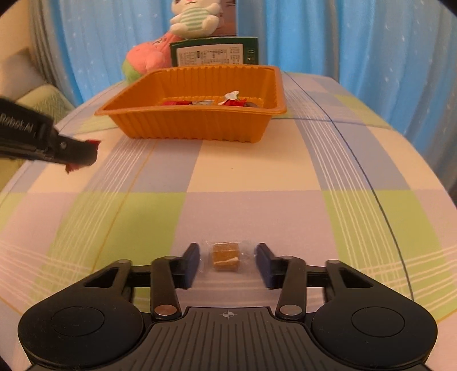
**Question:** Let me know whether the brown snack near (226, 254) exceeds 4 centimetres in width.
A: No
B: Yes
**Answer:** A

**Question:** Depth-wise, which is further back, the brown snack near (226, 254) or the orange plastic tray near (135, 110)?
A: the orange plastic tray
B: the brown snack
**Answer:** A

